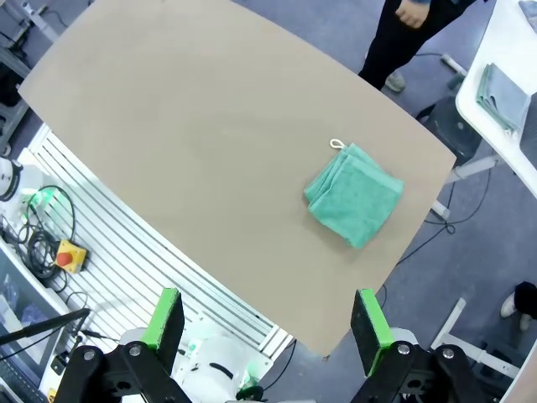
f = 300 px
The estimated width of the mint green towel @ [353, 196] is 6.9 inches.
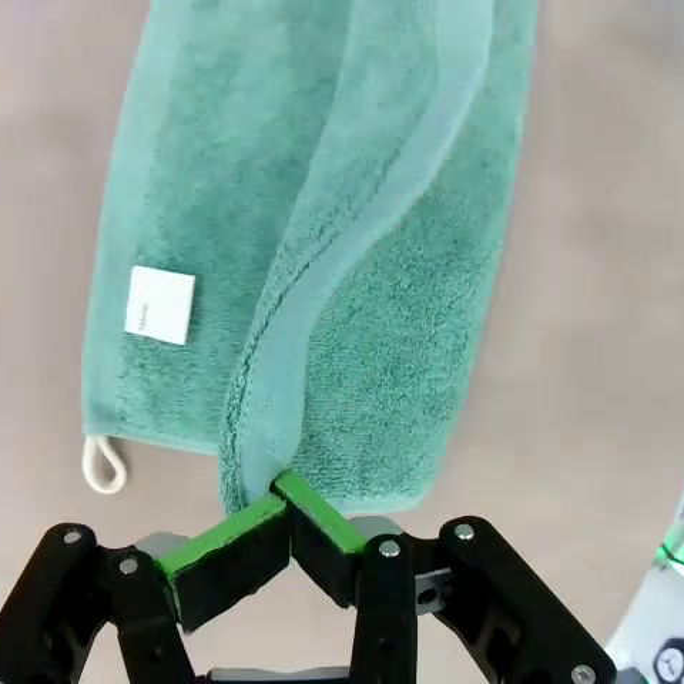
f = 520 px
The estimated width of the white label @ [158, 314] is 1.2 inches.
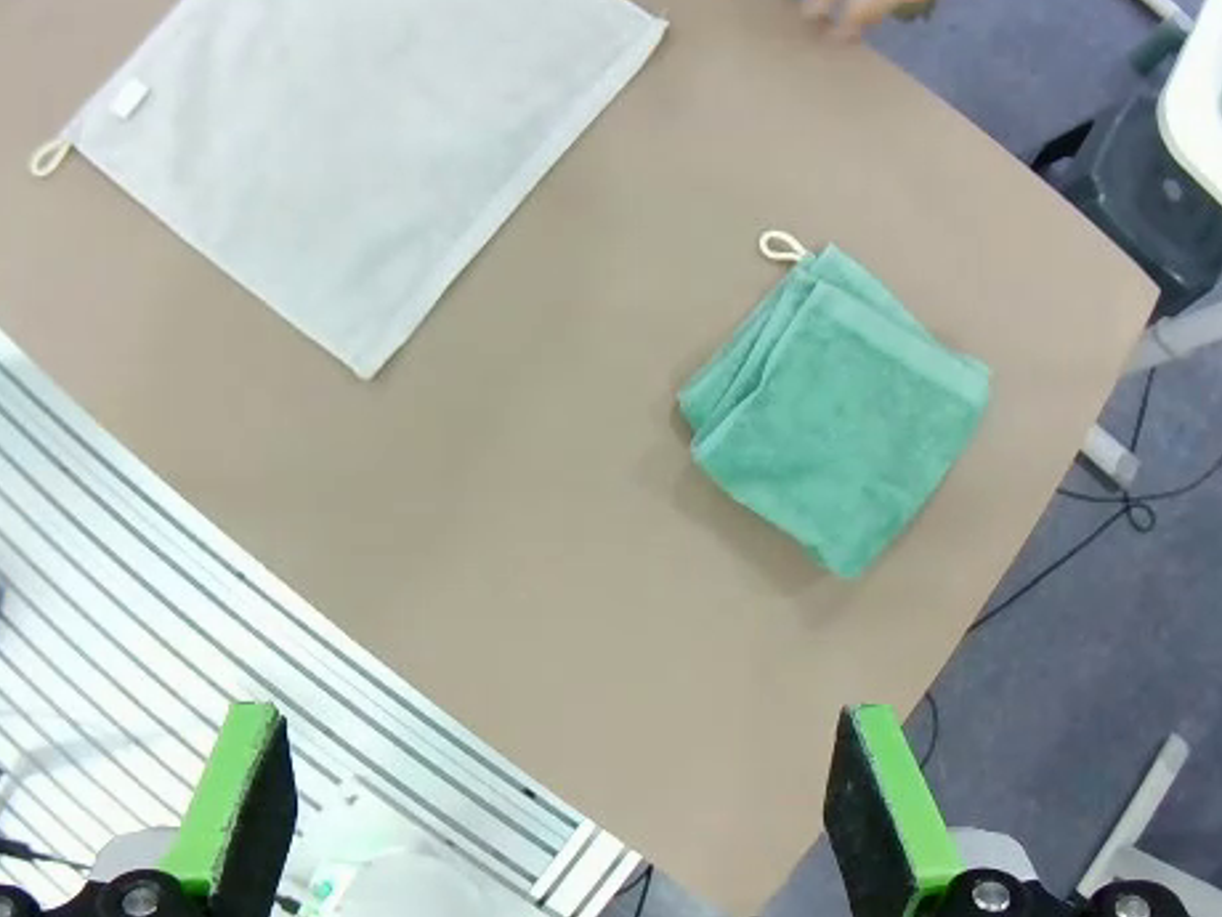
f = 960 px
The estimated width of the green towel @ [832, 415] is 6.9 inches.
